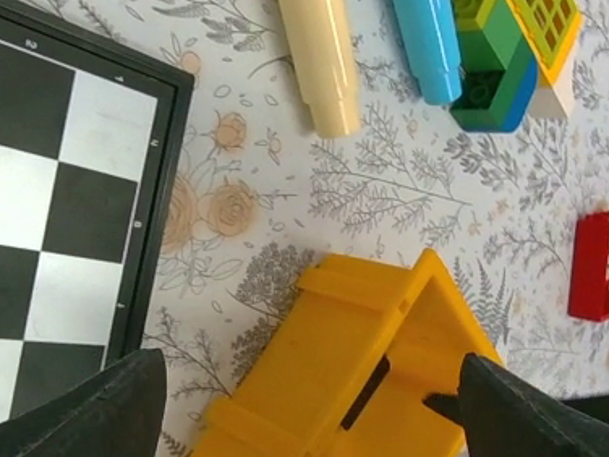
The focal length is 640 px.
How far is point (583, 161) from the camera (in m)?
0.595
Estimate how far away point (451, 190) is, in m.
0.458
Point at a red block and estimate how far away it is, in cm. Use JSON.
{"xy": [606, 235], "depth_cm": 59.6}
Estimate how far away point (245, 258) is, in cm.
34.1
